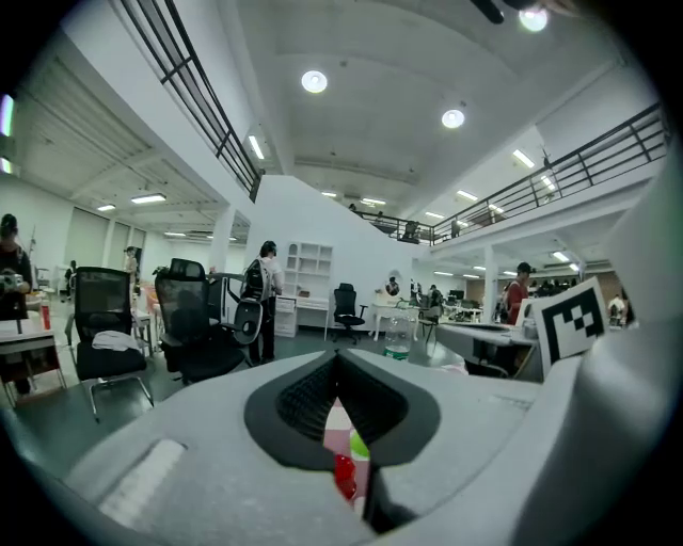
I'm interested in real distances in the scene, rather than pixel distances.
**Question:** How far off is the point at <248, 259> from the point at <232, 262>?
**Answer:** 8.3 feet.

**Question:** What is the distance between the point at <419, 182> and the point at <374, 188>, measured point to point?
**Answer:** 6.9 feet.

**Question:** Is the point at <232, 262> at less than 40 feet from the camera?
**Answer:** Yes.

